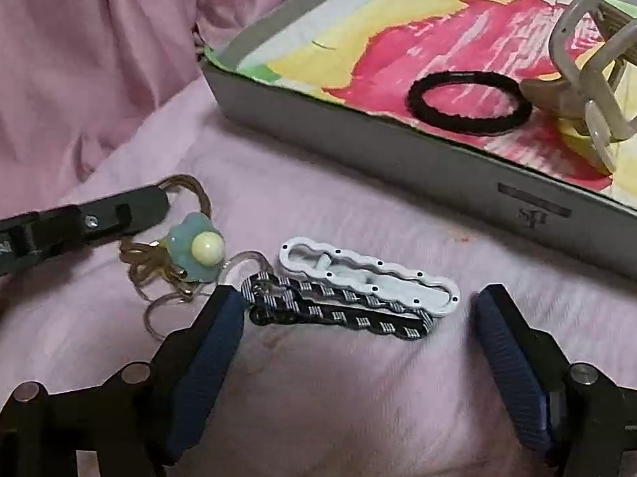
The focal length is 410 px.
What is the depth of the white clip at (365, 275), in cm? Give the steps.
True size ≈ 5.6 cm
Edges: (280, 251), (458, 302)
Size in the image = sqrt((458 - 280)^2 + (302 - 251)^2) = 185 px
Distance = focal length * true size / size in the image = 410 * 5.6 / 185 = 12.4 cm
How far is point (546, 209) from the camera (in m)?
0.11
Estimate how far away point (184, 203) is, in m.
0.16
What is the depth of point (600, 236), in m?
0.10
